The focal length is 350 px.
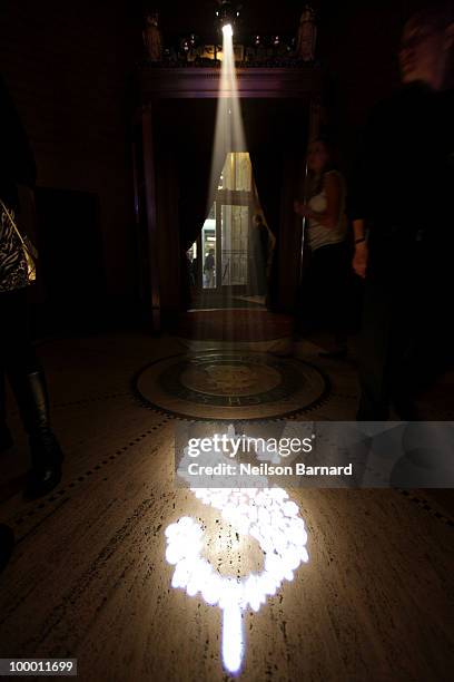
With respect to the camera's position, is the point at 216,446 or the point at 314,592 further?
the point at 216,446

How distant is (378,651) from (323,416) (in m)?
1.04

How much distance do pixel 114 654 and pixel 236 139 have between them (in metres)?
4.48

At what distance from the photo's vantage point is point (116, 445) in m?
1.43

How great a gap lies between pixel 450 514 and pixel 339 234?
180 cm

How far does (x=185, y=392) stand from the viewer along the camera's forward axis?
1.97m

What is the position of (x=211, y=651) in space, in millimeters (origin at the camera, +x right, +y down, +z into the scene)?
(-30, 615, 687)

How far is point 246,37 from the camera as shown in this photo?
3420mm

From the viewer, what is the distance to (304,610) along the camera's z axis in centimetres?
77

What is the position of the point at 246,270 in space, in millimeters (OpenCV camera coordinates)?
(369, -1338, 6551)

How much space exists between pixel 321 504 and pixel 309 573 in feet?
0.88

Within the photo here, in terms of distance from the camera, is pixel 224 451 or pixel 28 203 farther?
pixel 28 203

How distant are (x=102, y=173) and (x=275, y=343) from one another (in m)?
2.49

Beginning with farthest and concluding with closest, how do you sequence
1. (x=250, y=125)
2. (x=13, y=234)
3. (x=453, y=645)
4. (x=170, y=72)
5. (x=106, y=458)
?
(x=250, y=125)
(x=170, y=72)
(x=106, y=458)
(x=13, y=234)
(x=453, y=645)

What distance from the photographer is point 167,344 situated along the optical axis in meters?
2.99

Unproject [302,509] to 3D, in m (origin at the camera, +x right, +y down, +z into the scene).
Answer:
(0.23, 0.53, 1.08)

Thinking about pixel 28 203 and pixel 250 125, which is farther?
pixel 250 125

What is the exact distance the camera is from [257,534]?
3.22ft

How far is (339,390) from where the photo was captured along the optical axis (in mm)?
1992

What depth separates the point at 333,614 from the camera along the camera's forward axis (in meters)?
0.76

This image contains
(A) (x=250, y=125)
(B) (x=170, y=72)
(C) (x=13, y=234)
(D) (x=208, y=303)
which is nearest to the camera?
(C) (x=13, y=234)

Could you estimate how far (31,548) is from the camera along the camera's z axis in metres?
0.92

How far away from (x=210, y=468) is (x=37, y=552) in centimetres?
59
